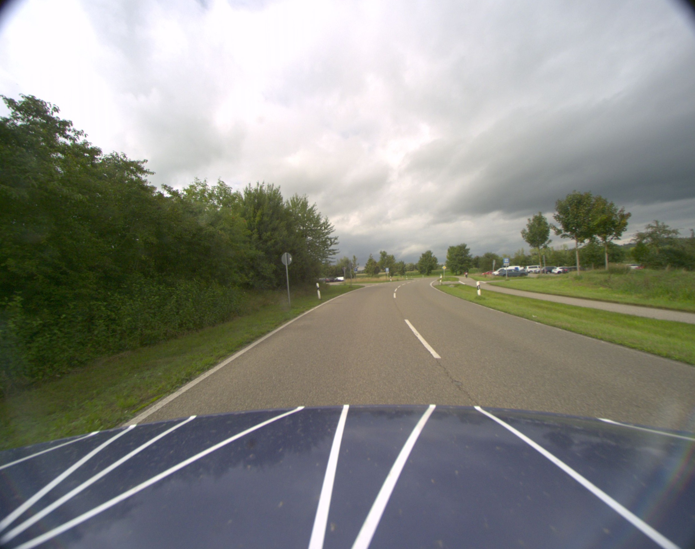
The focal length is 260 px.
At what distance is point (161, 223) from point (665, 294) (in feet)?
66.3

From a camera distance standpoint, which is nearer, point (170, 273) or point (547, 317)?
point (547, 317)

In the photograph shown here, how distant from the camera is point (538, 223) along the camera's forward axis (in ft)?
88.4

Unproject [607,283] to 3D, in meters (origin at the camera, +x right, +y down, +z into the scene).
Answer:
(17.71, 0.62, 17.51)

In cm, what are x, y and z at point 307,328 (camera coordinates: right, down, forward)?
(-126, 170, 797)

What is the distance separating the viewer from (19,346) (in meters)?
4.00

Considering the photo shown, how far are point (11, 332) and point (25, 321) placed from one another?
57 centimetres

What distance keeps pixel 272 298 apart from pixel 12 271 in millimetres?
11345

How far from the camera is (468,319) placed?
899cm

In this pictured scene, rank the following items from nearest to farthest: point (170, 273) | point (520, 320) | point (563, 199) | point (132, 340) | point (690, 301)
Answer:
1. point (132, 340)
2. point (520, 320)
3. point (170, 273)
4. point (690, 301)
5. point (563, 199)

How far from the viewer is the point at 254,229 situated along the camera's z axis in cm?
1694

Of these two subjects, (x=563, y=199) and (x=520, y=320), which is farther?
(x=563, y=199)

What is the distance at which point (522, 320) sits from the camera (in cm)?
869

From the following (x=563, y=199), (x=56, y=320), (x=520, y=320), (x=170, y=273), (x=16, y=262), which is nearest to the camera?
(x=16, y=262)

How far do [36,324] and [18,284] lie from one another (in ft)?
3.85

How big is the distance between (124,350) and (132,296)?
1412 mm

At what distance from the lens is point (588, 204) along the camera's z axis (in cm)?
1970

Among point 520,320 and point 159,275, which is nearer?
point 520,320

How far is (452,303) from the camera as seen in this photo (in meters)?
13.9

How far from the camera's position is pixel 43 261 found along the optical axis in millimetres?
4632

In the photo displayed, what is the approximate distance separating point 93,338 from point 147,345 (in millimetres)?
994

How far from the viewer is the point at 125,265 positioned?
337 inches

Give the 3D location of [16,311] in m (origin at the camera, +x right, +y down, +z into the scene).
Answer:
(-6.03, 0.68, 4.61)
